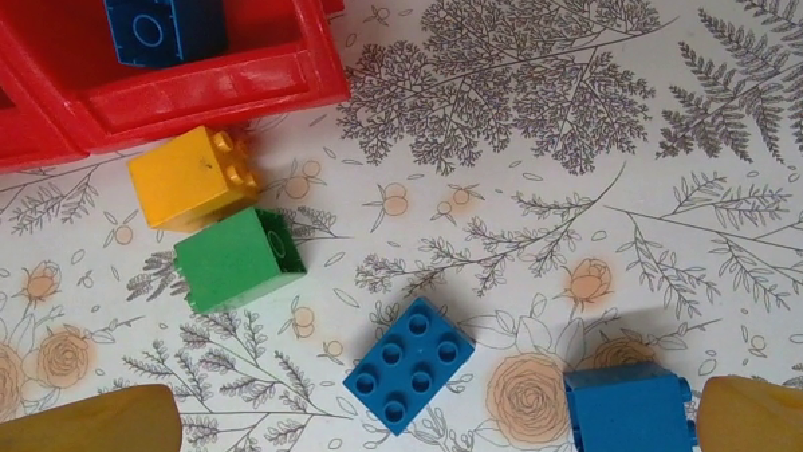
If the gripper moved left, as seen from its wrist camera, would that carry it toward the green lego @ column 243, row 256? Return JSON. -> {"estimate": "yes"}
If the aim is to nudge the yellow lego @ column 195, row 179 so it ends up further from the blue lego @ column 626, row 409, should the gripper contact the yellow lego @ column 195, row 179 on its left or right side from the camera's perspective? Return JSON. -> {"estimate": "right"}
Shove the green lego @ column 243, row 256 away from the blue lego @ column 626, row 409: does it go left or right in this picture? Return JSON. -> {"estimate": "left"}
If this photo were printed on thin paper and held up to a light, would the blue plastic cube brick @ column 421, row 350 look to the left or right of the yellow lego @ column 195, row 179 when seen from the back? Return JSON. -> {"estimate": "left"}
